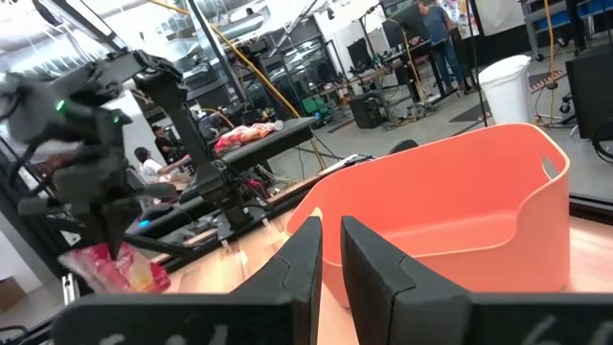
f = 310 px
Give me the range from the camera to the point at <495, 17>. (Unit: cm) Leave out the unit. 349.0
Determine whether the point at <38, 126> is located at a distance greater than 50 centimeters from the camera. nope
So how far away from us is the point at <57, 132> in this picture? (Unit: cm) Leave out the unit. 36.7
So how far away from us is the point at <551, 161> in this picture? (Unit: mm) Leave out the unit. 286
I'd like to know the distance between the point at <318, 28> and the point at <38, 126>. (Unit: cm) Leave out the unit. 500.9
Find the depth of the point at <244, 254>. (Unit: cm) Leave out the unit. 62.6
